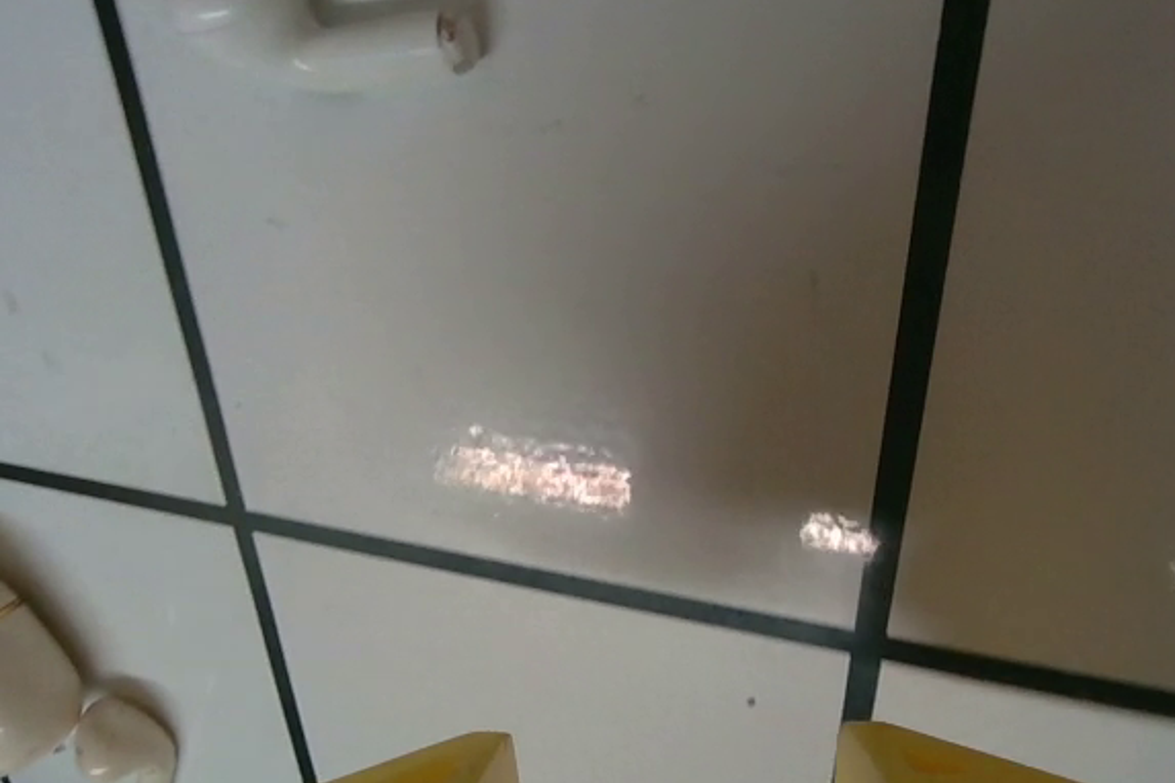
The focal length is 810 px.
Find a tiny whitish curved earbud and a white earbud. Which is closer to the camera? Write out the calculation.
Tiny whitish curved earbud: pixel (119, 740), depth ≈ 16.0 cm
White earbud: pixel (253, 21), depth ≈ 8.5 cm
Depths: 8.5 < 16.0
Answer: white earbud
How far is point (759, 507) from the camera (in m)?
0.100
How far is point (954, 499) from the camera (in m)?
0.091
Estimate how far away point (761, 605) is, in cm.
10.6
